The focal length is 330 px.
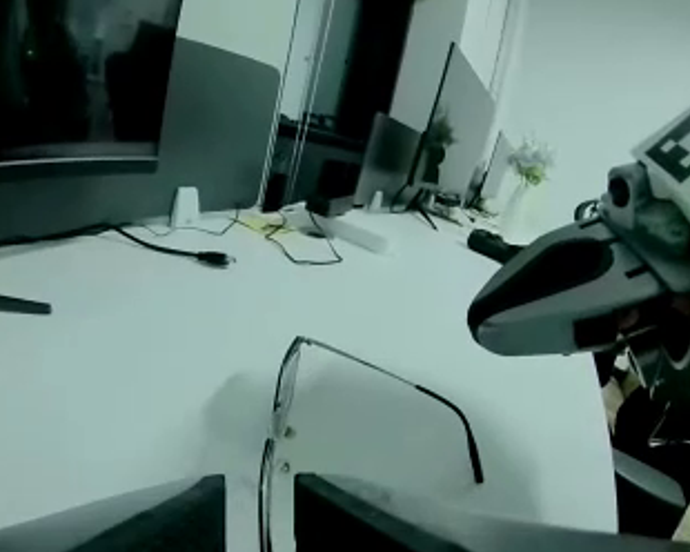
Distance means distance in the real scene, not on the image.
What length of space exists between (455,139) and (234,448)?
1131 mm

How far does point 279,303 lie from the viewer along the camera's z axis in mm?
343

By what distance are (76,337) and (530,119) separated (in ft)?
10.611

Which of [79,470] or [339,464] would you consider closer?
[79,470]

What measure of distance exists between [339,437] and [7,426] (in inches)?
8.20

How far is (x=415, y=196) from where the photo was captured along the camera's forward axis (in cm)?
120.7

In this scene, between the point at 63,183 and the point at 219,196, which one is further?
the point at 219,196

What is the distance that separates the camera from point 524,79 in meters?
2.545

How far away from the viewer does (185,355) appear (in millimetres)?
228

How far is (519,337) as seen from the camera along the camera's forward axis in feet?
0.618

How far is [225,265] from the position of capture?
38.7 cm

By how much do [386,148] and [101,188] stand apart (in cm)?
76.8

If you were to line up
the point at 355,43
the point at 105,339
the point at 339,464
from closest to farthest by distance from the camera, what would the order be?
the point at 339,464
the point at 105,339
the point at 355,43

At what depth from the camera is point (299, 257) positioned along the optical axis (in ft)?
1.598

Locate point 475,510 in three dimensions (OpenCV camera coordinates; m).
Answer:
(0.090, 0.145, 0.186)

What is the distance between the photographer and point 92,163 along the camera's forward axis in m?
0.250

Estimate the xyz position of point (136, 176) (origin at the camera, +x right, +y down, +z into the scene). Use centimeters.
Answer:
(-26.5, -13.9, 38.1)

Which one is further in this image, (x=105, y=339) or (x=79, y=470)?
(x=105, y=339)

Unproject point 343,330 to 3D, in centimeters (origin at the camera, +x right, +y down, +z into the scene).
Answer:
(0.0, 5.4, 33.5)

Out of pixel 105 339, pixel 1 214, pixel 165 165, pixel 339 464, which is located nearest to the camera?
pixel 339 464

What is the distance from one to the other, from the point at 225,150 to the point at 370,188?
1.786 ft

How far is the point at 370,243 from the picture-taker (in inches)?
24.16

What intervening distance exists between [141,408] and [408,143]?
103.5cm
